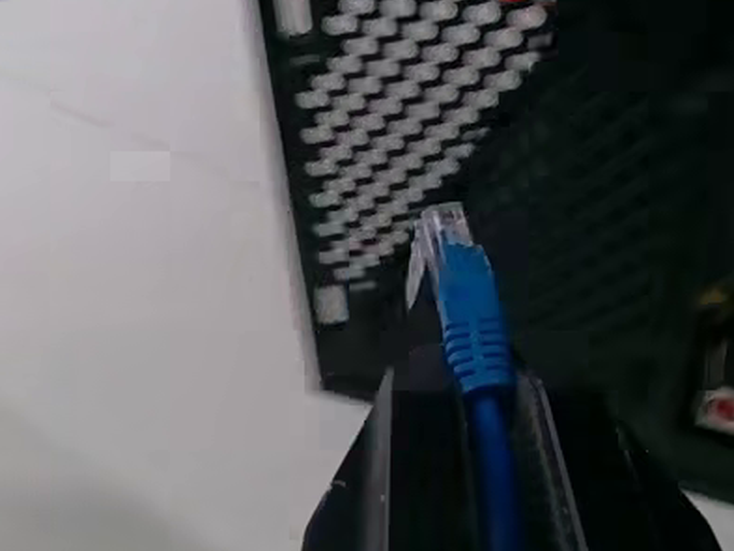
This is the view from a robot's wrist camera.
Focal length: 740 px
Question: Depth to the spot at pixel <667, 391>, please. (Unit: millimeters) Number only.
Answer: 225

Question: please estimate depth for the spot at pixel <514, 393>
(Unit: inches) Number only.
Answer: 3.1

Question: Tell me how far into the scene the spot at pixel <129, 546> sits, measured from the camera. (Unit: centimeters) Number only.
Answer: 23.1

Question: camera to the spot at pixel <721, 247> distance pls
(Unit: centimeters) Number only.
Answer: 19.0

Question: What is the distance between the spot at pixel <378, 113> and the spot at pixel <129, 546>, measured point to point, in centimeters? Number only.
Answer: 15.4

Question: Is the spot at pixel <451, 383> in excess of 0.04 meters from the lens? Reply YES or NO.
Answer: YES.

